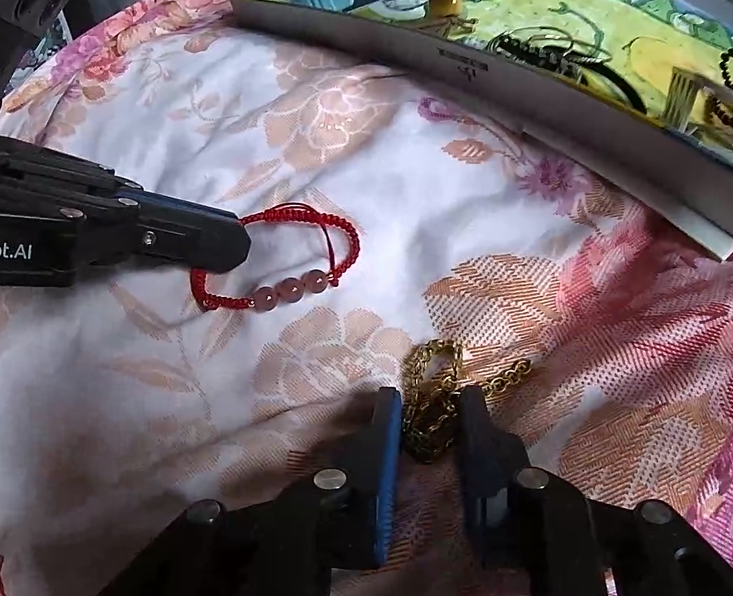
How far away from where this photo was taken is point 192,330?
0.393 ft

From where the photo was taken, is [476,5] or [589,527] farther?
[476,5]

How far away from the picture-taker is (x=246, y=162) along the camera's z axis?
164 millimetres

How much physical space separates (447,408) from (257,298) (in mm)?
68

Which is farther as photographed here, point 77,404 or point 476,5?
point 476,5

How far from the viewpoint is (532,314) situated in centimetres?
13.6

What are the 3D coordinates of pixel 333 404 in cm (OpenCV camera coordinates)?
(-1.0, 3.1, 11.8)

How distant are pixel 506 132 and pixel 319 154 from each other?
0.266 ft

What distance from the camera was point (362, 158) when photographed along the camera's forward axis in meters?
0.161

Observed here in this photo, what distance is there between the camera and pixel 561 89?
0.128m

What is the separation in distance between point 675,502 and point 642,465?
1.6 cm

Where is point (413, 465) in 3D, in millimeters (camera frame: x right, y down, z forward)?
(12, 46, 107)

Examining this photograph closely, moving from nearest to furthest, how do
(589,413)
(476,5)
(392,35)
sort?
(589,413), (392,35), (476,5)

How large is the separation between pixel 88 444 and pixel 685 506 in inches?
6.47

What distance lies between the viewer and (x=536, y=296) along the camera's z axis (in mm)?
138

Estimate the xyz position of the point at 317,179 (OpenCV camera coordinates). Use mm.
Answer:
(-20, -48, 162)

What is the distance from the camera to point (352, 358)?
12.7 centimetres

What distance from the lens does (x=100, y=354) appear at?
0.360ft

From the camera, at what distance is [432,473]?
0.101m

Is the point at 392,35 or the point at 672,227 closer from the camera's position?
the point at 672,227

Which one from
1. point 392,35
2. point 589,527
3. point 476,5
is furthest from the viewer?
point 476,5

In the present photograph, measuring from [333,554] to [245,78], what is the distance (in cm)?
21.0

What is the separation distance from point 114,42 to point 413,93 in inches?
9.46
